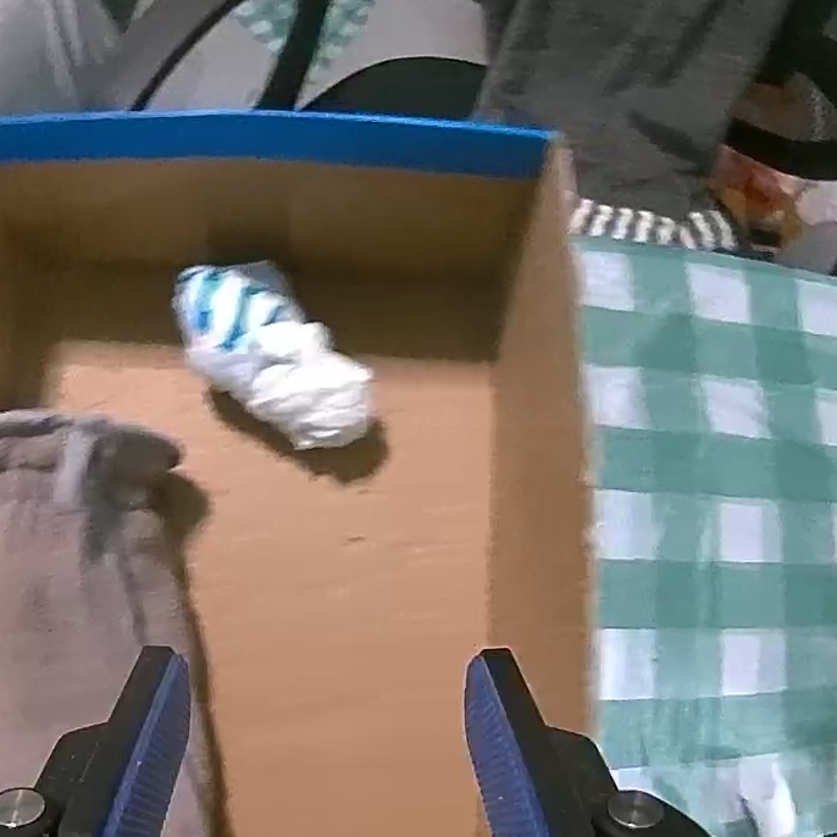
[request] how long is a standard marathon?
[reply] about 42.2 km
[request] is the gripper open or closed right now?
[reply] open
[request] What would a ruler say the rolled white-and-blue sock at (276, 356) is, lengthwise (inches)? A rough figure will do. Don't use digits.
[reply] four inches
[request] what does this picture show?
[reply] A gripper reaches over a cardboard box holding a bunched-up white and blue striped bundle and a greyish-brown piece of fabric, on a checked cloth.
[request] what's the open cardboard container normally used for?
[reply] holding or storing things
